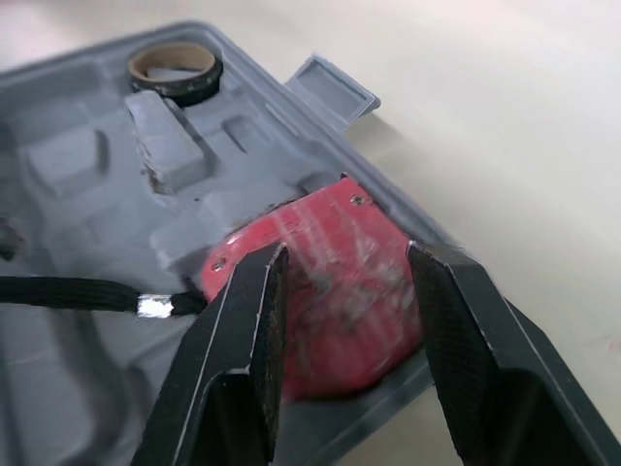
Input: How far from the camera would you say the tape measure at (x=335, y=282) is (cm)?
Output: Roughly 10.1cm
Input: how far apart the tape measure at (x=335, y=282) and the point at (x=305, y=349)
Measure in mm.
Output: Roughly 19mm
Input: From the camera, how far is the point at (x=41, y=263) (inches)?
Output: Roughly 4.6in
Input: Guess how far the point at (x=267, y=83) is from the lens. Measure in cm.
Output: Roughly 15.8cm
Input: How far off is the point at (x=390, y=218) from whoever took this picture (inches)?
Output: Roughly 4.6in
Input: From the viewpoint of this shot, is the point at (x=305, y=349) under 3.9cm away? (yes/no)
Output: No
